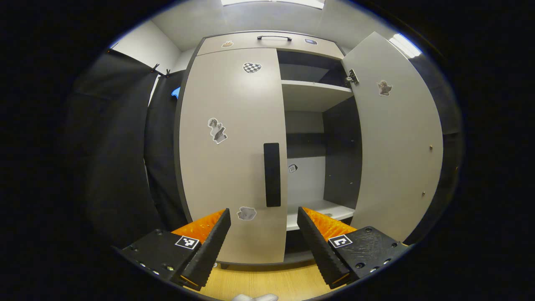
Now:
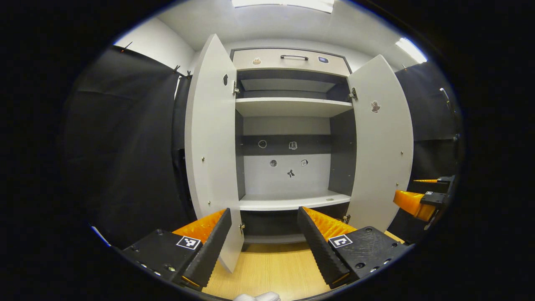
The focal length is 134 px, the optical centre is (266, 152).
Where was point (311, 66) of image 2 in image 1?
[296, 46]
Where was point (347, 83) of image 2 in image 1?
[342, 66]
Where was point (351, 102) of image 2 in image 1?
[350, 87]
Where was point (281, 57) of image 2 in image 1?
[258, 38]
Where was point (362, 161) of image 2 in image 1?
[371, 163]
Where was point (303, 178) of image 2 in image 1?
[293, 186]
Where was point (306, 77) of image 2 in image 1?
[290, 61]
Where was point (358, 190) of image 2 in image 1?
[365, 202]
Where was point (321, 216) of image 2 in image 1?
on the gripper
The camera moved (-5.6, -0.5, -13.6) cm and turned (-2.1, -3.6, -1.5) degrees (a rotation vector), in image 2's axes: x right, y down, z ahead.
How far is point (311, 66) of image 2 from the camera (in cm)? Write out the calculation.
In image 1: (296, 46)
Lens distortion: too large to triangulate
Depth by eye ≈ 40.2 cm
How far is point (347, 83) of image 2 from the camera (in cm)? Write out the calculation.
In image 1: (342, 66)
Lens distortion: too large to triangulate
Depth by eye ≈ 41.8 cm
